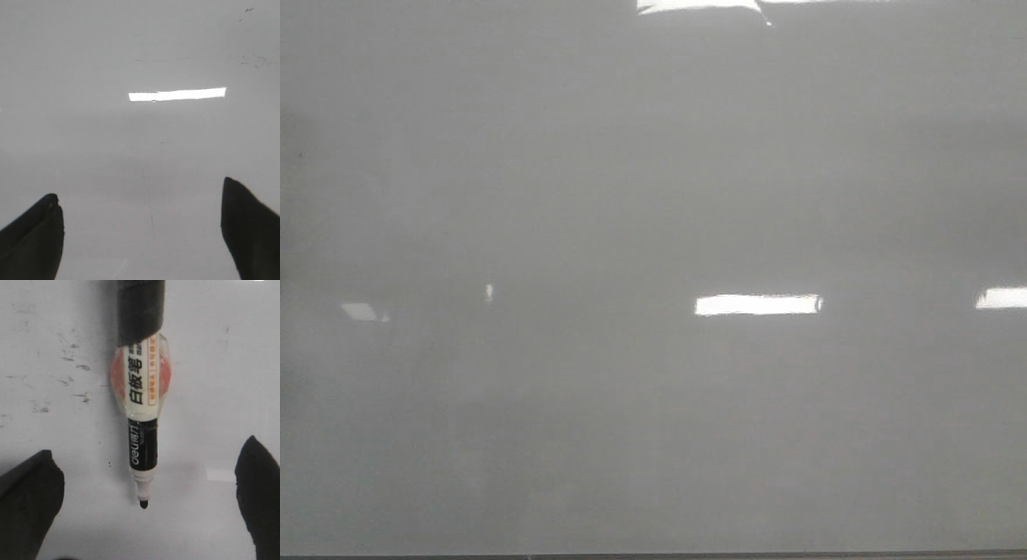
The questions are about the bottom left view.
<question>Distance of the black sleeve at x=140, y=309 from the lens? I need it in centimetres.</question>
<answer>The black sleeve at x=140, y=309 sits about 11.1 cm away.</answer>
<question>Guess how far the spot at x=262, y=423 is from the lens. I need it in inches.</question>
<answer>Around 6.4 in.</answer>
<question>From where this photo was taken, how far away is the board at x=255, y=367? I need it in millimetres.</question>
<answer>149 mm, roughly.</answer>
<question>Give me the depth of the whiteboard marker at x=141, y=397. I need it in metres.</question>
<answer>Depth: 0.127 m.</answer>
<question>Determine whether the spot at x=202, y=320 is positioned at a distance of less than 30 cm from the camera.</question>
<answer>Yes.</answer>
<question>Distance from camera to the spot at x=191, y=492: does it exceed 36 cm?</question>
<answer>No.</answer>
